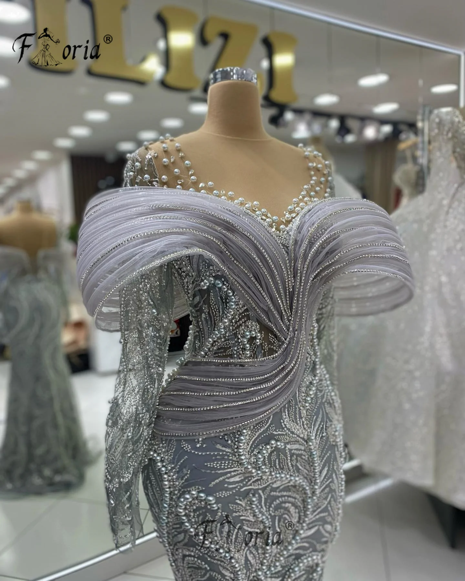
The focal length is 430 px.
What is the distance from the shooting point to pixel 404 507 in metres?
1.92

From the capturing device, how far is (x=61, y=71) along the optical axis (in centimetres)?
146

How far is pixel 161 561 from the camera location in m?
1.58

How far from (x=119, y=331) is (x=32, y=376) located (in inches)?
54.9

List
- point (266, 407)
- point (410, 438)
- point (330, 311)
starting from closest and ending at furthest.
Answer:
1. point (266, 407)
2. point (330, 311)
3. point (410, 438)

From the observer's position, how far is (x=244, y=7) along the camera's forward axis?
5.63 feet

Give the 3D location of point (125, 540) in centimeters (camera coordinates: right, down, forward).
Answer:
(-20, 46, 80)

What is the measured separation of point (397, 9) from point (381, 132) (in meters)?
0.63

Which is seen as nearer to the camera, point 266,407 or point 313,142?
point 266,407

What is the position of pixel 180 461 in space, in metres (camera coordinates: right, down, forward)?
(-0.09, 0.29, 0.74)

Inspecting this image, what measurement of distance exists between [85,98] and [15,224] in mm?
647

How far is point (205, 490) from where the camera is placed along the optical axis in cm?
73

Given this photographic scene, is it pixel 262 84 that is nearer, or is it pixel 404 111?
pixel 262 84

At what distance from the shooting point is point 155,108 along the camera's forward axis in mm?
1888

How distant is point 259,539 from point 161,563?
104cm

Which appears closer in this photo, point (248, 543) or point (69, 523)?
point (248, 543)

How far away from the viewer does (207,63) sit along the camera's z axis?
184cm

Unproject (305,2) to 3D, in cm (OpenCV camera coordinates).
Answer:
(25, -100, 151)

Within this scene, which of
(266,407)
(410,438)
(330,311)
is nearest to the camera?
(266,407)

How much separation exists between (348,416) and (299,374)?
1.10m

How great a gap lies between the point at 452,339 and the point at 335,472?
34.2 inches

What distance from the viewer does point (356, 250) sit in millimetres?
773

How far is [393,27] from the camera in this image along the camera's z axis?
163cm
